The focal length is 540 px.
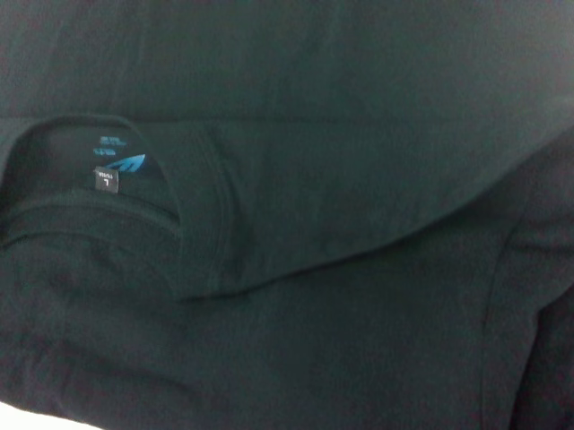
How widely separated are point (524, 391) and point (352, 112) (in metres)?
0.146

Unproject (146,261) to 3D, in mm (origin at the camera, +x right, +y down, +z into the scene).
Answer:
(-77, 24, 290)

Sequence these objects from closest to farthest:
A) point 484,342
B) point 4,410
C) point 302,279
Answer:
1. point 484,342
2. point 302,279
3. point 4,410

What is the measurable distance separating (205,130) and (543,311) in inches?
7.59

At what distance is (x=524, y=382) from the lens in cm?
20.2

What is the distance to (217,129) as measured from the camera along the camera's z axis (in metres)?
0.301

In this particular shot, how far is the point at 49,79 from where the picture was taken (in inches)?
15.18

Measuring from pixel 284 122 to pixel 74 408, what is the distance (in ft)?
0.589

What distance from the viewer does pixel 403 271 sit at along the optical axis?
235 millimetres

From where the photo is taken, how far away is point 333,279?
244 mm

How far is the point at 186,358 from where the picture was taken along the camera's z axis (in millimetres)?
254

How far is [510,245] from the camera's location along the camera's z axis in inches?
8.64

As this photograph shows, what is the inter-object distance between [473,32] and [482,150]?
6.2 cm

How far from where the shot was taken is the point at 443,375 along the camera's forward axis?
0.209 m

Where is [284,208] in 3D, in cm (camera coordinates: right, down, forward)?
(-0.4, -0.4, 26.5)

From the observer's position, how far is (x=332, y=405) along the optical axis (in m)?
0.221

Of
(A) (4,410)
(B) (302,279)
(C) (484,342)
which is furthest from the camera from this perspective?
(A) (4,410)

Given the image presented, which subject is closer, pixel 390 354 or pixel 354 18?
pixel 390 354

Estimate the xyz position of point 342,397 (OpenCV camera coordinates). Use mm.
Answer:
(20, 73, 221)

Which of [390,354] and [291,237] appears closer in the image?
[390,354]

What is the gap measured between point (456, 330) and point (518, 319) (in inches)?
0.92

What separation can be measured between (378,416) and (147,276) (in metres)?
0.139
